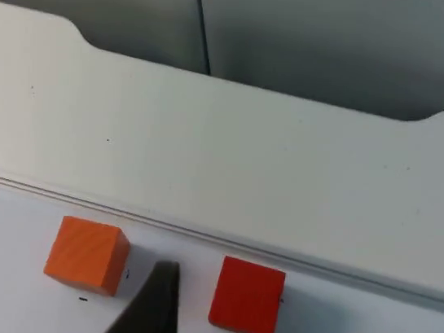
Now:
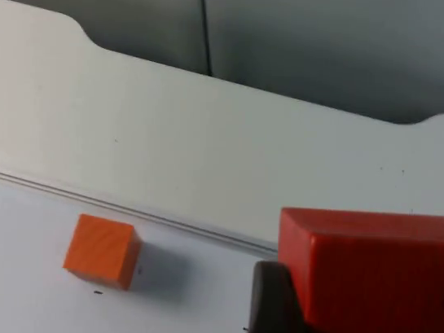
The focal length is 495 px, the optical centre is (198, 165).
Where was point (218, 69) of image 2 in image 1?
[217, 70]
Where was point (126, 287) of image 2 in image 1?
[112, 293]
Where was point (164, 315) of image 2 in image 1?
hidden
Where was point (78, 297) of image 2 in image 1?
[65, 302]
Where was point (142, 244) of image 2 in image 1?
[131, 247]
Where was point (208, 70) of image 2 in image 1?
[207, 71]
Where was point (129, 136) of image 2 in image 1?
[121, 138]
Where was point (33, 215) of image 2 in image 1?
[23, 217]
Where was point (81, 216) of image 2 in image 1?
[66, 218]
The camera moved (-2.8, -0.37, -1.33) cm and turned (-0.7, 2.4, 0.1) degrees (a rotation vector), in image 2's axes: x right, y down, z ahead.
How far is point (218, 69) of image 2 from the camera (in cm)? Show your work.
In image 1: (217, 70)
Lens distortion: small
Without the rotation = (217, 70) rotated by (0.7, -2.4, -0.1) degrees = (196, 64)
Shift in x = 196 − 218 = -22 px
Pixels from centre = 196 − 198 = -2 px
Depth = (focal length × move right − pixels from centre × move ahead) / shift = (495 × (-2.8) − (-2) × (-1.33)) / (-22) = (-1386 − 2.66) / (-22) = -1388.66 / (-22) = 63.1 cm
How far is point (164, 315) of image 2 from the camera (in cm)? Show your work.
In image 1: hidden, so can't triangulate
Estimated depth ≈ 44.6 cm
